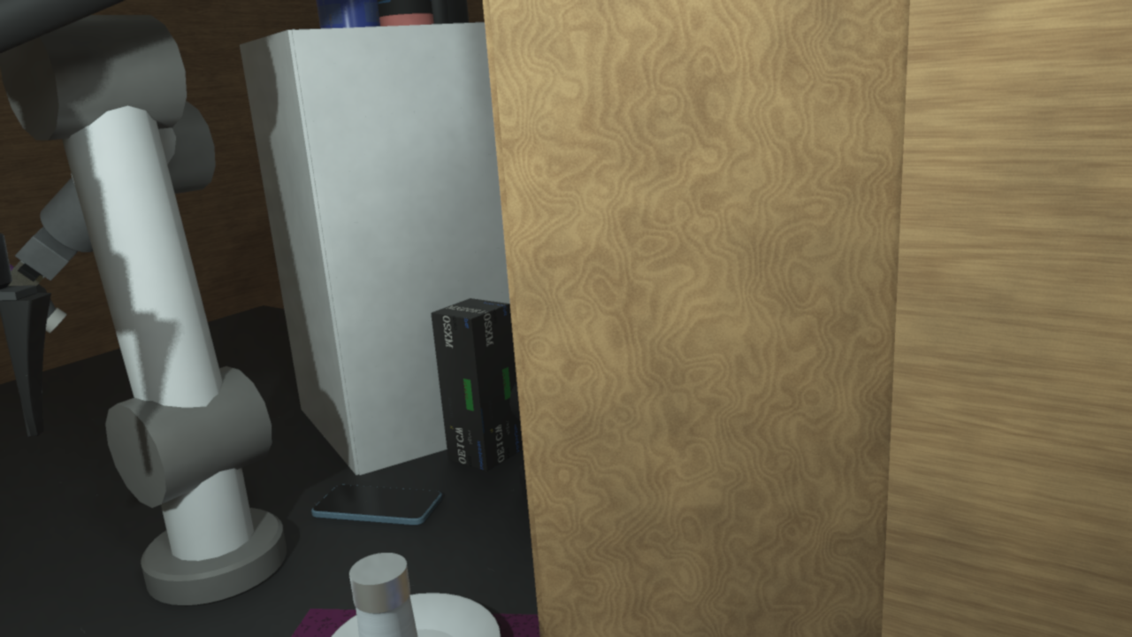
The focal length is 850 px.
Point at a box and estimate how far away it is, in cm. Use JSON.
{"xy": [477, 381], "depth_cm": 103.2}
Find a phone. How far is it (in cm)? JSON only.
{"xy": [378, 504], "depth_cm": 98.5}
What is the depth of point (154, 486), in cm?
79.7
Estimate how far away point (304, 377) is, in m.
1.24
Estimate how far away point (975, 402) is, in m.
0.43
